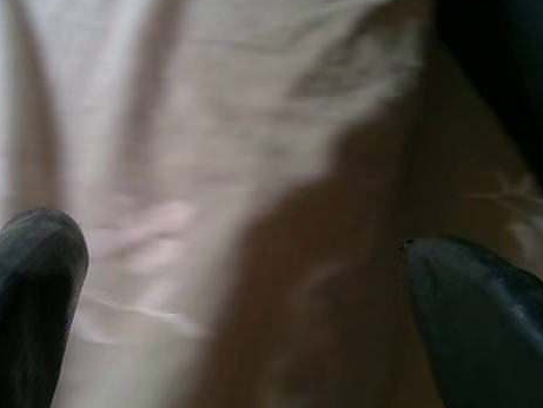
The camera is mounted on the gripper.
What's the straight distance from pixel (25, 274) over to pixel (116, 271) (cm)?
11.0 centimeters
Please tell me whether pixel (116, 271) or pixel (119, 58) is farther from the camera.
pixel (119, 58)
Distance between pixel (335, 149) and pixel (263, 374) please
(in cm)
10.2 centimeters
Please determine how far apart pixel (119, 58) and pixel (48, 191) are. (in cm)
8.3 centimeters
